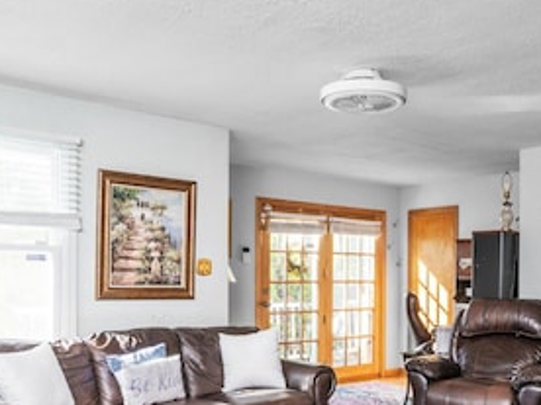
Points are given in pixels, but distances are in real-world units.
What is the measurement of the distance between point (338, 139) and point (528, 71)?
2055mm

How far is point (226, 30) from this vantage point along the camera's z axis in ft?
10.2

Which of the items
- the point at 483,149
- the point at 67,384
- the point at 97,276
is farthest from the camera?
the point at 483,149

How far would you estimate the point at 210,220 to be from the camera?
4.89 meters

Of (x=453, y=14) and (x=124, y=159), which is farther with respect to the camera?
(x=124, y=159)

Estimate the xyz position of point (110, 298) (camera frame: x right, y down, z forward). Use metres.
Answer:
(-1.09, 0.68, 4.36)

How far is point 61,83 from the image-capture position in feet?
13.2

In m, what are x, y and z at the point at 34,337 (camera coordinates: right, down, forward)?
(-1.52, 0.89, 4.10)

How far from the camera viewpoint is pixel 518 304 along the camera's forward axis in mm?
4581

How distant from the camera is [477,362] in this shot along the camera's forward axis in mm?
4516

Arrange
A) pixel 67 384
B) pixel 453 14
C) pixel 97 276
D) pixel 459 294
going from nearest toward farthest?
pixel 453 14
pixel 67 384
pixel 97 276
pixel 459 294

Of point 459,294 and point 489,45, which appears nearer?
point 489,45

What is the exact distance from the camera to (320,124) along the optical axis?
4.82m

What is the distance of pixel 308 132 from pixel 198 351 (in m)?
1.99

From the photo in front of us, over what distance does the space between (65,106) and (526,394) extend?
3.56 m

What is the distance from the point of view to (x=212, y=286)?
4858 mm

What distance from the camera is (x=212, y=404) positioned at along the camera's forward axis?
11.7 feet

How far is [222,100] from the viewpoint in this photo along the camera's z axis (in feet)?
14.0

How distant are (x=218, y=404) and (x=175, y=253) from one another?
141cm

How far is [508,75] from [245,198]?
11.3 ft

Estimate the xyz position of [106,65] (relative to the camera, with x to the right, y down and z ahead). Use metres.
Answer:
(-0.89, -0.74, 3.67)

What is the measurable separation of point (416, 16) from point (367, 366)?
213 inches

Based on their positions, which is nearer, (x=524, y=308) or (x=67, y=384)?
(x=67, y=384)
